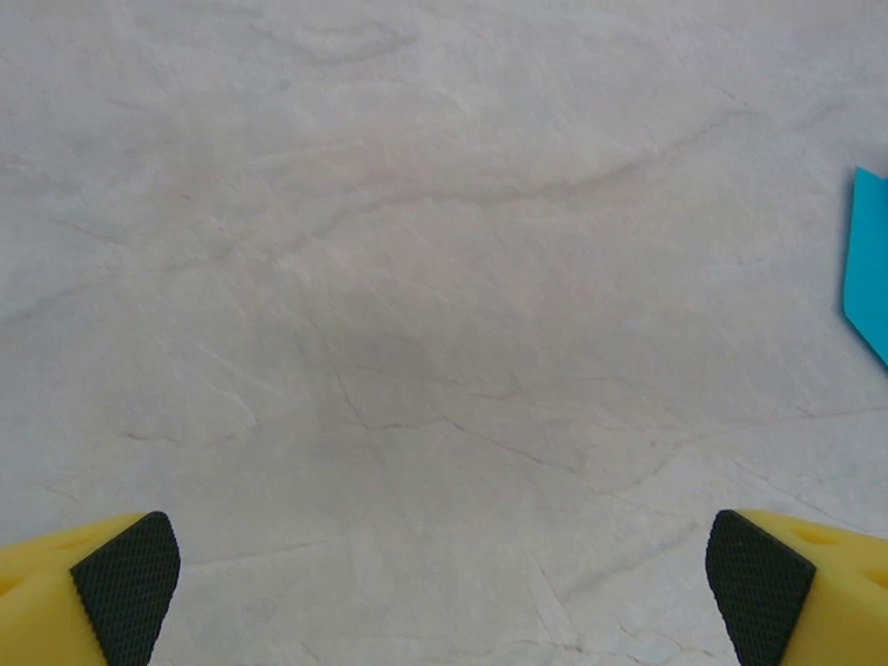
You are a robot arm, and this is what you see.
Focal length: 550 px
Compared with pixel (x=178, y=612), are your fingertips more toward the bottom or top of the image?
top

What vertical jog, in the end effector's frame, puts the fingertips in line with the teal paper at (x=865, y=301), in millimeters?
down: 30

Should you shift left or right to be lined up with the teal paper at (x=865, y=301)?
right

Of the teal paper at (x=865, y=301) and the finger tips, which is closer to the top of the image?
the teal paper at (x=865, y=301)

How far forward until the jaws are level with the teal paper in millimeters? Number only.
179

